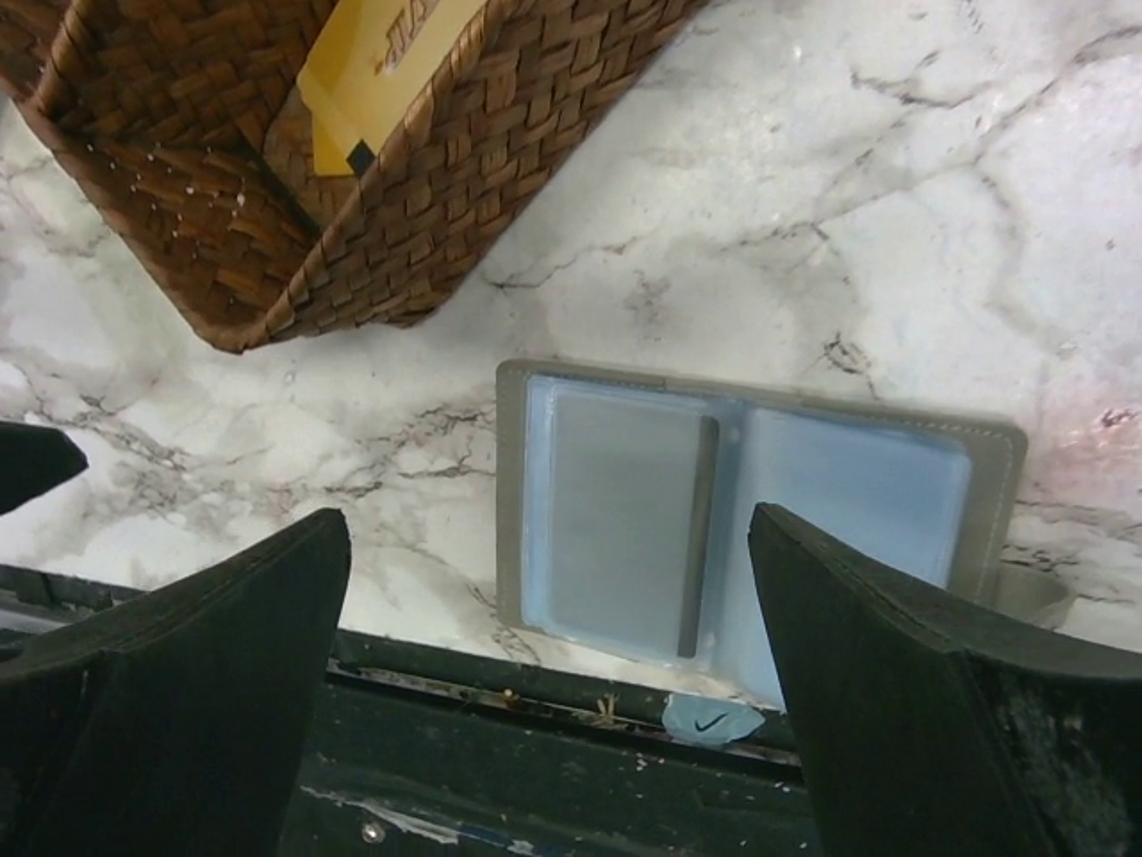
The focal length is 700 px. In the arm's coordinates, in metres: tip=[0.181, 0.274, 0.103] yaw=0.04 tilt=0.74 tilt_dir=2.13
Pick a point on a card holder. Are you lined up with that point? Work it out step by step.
Card holder: pixel (632, 482)
Going straight down, the gripper lands at: (659, 439)
Offset right in the picture ≈ -0.009 m
Offset up in the picture ≈ -0.016 m
Picture right, in the arm's axes = (cos(yaw), sin(yaw)) = (cos(0.04), sin(0.04)) = (0.999, 0.040)
Picture up, in the arm's axes = (-sin(yaw), cos(yaw)) = (-0.040, 0.999)
Move = offset right × picture right + offset up × picture up = -0.009 × (0.999, 0.040) + (-0.016) × (-0.040, 0.999) = (-0.008, -0.016) m
Goal = tip + move = (0.181, 0.274) + (-0.008, -0.016) = (0.173, 0.258) m
Length of the move = √((-0.008)² + (-0.016)²) = 0.018 m
Lined up (within 0.02 m)? 0.018 < 0.02, so yes
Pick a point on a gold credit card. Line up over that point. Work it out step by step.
Gold credit card: pixel (379, 52)
Going straight down, the gripper lands at: (659, 439)
Offset right in the picture ≈ -0.095 m
Offset up in the picture ≈ 0.120 m
Picture right, in the arm's axes = (cos(yaw), sin(yaw)) = (cos(0.04), sin(0.04)) = (0.999, 0.040)
Picture up, in the arm's axes = (-sin(yaw), cos(yaw)) = (-0.040, 0.999)
Move = offset right × picture right + offset up × picture up = -0.095 × (0.999, 0.040) + 0.120 × (-0.040, 0.999) = (-0.100, 0.116) m
Goal = tip + move = (0.181, 0.274) + (-0.100, 0.116) = (0.081, 0.390) m
Length of the move = √((-0.100)² + 0.116²) = 0.153 m
Lined up already (within 0.02 m)? 0.153 ≥ 0.02, so no
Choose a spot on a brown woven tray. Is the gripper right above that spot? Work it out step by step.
Brown woven tray: pixel (165, 102)
Going straight down, the gripper lands at: (659, 439)
Offset right in the picture ≈ -0.148 m
Offset up in the picture ≈ 0.103 m
Picture right, in the arm's axes = (cos(yaw), sin(yaw)) = (cos(0.04), sin(0.04)) = (0.999, 0.040)
Picture up, in the arm's axes = (-sin(yaw), cos(yaw)) = (-0.040, 0.999)
Move = offset right × picture right + offset up × picture up = -0.148 × (0.999, 0.040) + 0.103 × (-0.040, 0.999) = (-0.152, 0.097) m
Goal = tip + move = (0.181, 0.274) + (-0.152, 0.097) = (0.029, 0.371) m
Length of the move = √((-0.152)² + 0.097²) = 0.180 m
Lined up (within 0.02 m)? 0.180 ≥ 0.02, so no
